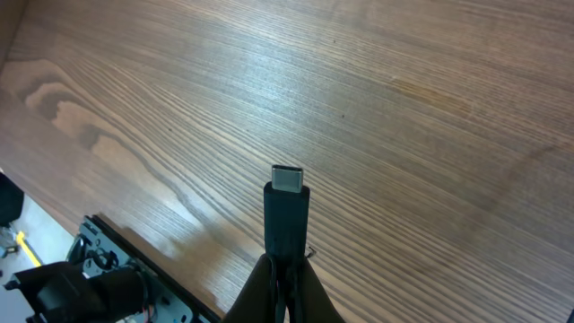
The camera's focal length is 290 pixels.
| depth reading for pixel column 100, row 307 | 12 inches |
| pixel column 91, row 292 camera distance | 12 inches |
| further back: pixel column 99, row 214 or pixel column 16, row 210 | Pixel column 16, row 210 |
